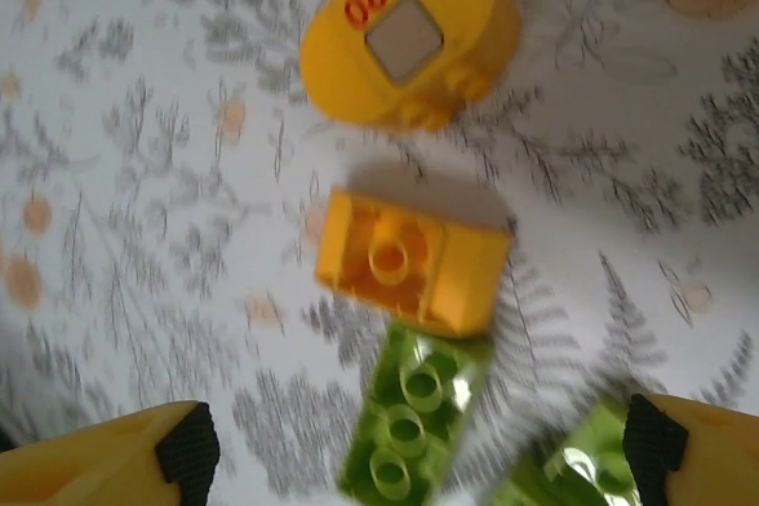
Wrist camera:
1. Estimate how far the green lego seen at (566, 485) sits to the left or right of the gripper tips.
1.7 in right
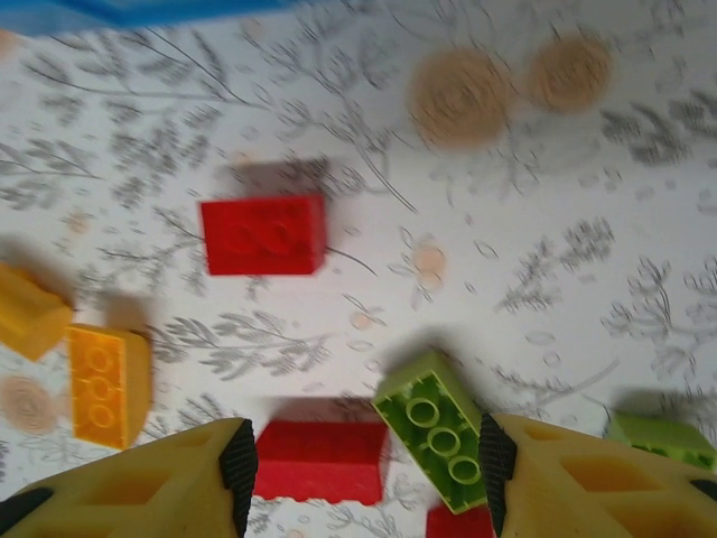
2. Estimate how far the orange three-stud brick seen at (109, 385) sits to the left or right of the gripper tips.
4.9 in left
